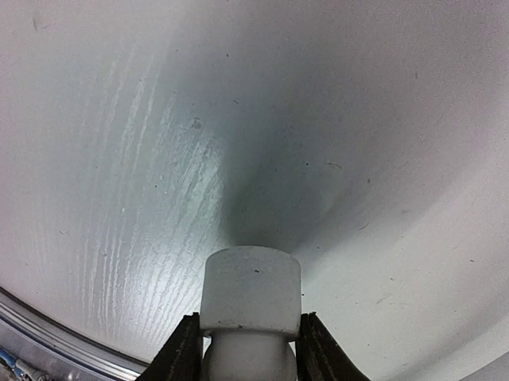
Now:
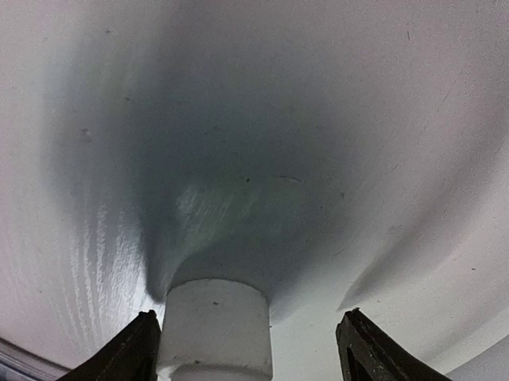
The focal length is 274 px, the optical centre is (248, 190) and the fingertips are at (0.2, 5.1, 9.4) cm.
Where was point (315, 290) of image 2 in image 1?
[343, 259]
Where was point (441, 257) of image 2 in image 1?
[443, 243]
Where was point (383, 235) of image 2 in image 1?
[397, 215]
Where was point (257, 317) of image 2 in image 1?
[292, 284]
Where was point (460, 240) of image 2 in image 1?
[458, 230]
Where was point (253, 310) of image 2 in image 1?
[289, 278]
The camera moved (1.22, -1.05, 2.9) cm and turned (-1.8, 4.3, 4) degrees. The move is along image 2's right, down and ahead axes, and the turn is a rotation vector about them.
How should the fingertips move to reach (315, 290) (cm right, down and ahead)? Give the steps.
Same point in image 1: (343, 259)
Lens distortion: small
Without the rotation = (343, 259) rotated by (1.8, -4.3, -4) degrees = (324, 243)
Parallax in y = 243 - 290 = -47 px
Pixels from centre = 243 - 190 = 53 px
Depth = (focal length × move down - pixels from centre × move ahead) / parallax = (274 × (-1.05) - 53 × 2.9) / (-47) = (-287.7 - 153.7) / (-47) = -441.4 / (-47) = 9.4 cm
Right of the camera ≈ 2.4 cm
Down from the camera ≈ 3.7 cm
Offset = (right, down, depth) - fingertips = (2.4, 3.7, 9.4) - (0.2, 5.1, 9.4) = (2.2, -1.4, 0.0) cm
If I closed now, would that point be between the fingertips? maybe
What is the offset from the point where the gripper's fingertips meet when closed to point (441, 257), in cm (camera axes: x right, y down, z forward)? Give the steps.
Same point in image 1: (443, 243)
Lens distortion: too large to triangulate
Estimated depth ≈ 8.7 cm
Right of the camera ≈ 7.6 cm
Down from the camera ≈ 2.6 cm
Offset = (right, down, depth) - fingertips = (7.6, 2.6, 8.7) - (0.2, 5.1, 9.4) = (7.4, -2.5, -0.7) cm
If I closed now, would that point be between the fingertips? no
